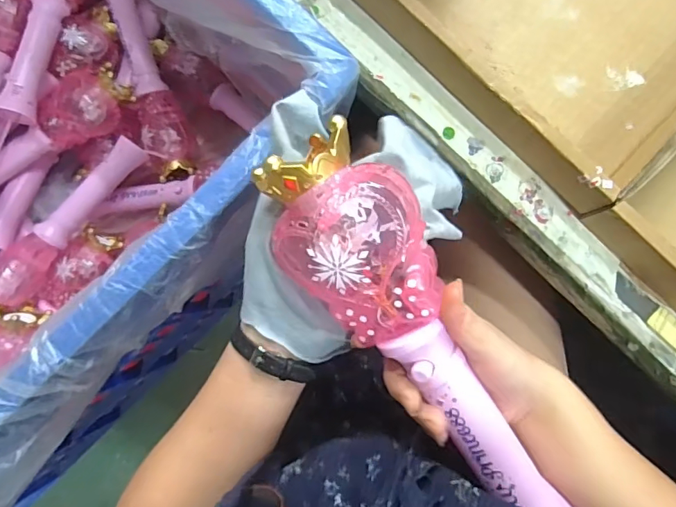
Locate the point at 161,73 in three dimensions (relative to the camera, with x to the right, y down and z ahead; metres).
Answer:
(-0.267, -0.278, 0.756)

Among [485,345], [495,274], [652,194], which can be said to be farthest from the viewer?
[495,274]

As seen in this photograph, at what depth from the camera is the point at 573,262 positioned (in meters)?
0.387

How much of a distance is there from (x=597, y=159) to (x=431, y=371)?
22.9 cm

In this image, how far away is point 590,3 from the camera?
39.4 cm

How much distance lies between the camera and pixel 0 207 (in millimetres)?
738

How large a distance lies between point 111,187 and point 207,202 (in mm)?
440

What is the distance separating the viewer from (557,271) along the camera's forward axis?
0.397 metres

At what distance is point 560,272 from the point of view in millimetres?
394

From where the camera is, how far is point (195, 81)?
769mm

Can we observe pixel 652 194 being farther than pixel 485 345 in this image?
Yes

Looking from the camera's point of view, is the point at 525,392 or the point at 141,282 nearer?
the point at 525,392

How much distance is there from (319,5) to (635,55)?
10.85 inches

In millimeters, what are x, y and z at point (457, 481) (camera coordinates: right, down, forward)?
(78, 146, 320)

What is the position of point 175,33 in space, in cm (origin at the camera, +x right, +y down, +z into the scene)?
(-24.2, -33.1, 73.4)

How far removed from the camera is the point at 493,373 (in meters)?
0.314

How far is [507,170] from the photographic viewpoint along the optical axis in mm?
394

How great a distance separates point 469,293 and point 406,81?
0.240 m

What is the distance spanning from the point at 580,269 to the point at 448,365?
16.2cm

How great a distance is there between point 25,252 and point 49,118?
7.52 inches

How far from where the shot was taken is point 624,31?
392mm

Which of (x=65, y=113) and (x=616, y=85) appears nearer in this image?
(x=616, y=85)

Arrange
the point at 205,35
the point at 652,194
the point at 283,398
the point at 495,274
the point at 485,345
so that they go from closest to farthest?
the point at 485,345 < the point at 283,398 < the point at 652,194 < the point at 495,274 < the point at 205,35
